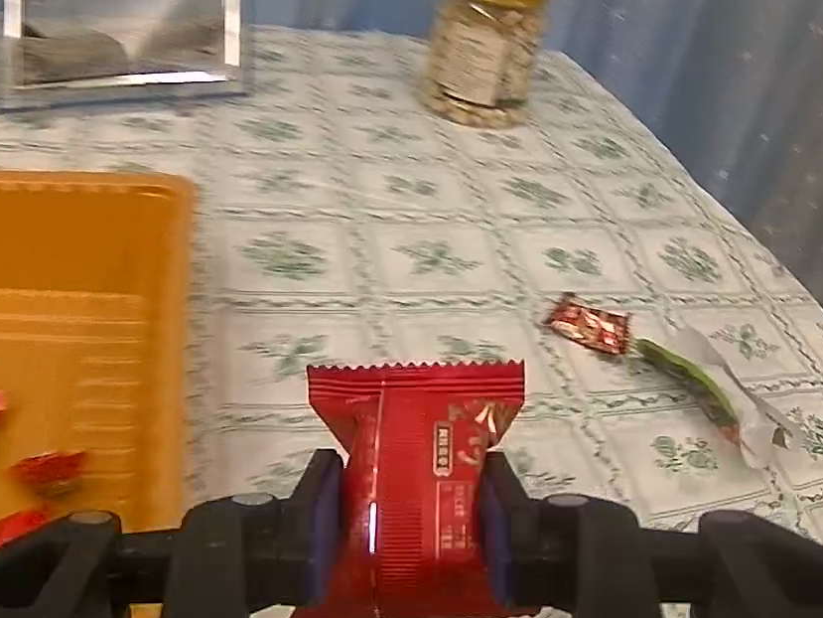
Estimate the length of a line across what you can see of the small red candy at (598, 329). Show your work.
Actual size ≈ 5.4 cm
Endpoints: (549, 312), (631, 341)
Apparent size = √((631 - 549)² + (341 - 312)²) = 87 px
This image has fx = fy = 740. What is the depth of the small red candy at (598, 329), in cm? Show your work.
Depth = focal length × actual size / apparent size = 740 × 5.4 / 87 = 45.9 cm
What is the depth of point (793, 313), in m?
0.514
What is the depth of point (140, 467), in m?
0.297
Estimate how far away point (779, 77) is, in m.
1.085
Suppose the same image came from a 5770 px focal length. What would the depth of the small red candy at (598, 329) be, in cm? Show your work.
Depth = focal length × actual size / apparent size = 5770 × 5.4 / 87 = 358.1 cm
